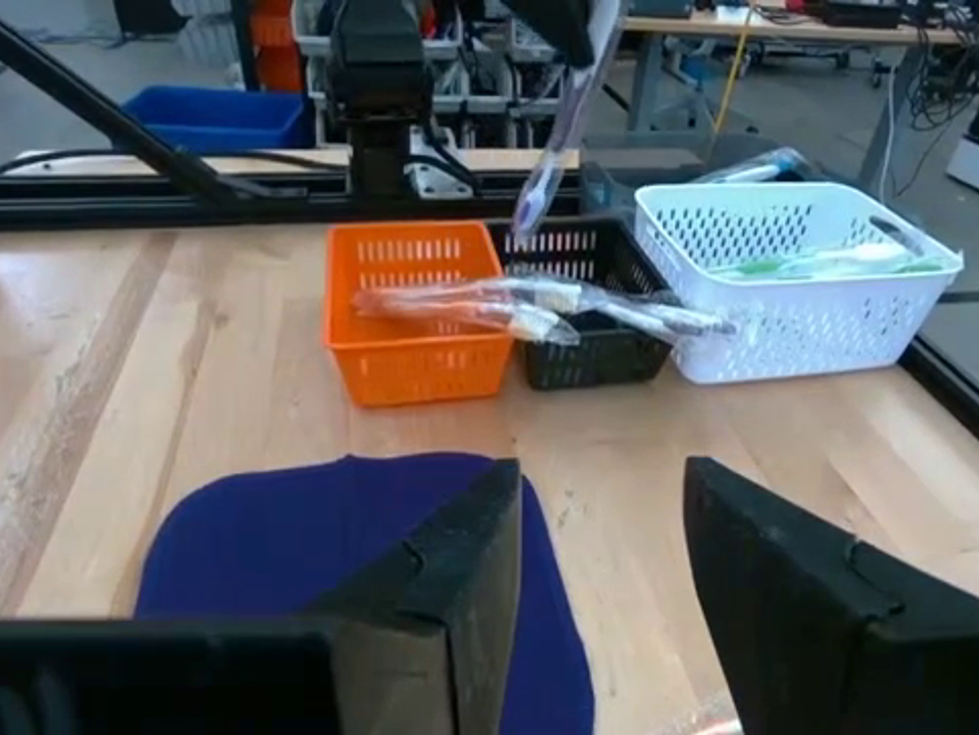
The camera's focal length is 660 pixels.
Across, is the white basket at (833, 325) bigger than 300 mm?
nope

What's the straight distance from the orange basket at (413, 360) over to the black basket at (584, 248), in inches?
7.9 in

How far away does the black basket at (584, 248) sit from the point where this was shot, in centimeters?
52.2 cm

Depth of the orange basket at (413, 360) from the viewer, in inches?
14.9 in

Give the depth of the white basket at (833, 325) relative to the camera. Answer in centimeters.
43.0 cm

